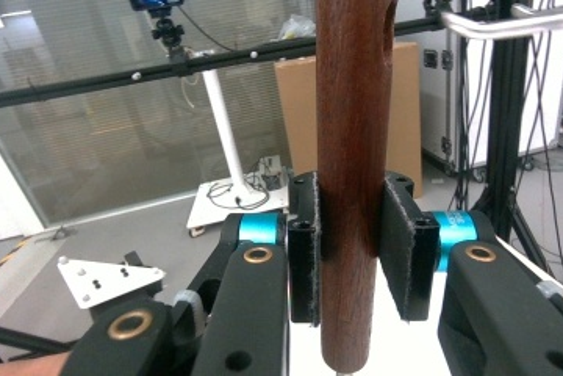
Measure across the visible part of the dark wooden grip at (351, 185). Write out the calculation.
True size ≈ 1.7 cm
Edge pixels: (320, 185), (382, 186)
Size in pixels = √((382 - 320)² + (186 - 185)²) = 62 px
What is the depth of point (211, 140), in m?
2.54
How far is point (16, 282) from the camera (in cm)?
194.5
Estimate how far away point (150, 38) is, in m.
2.21
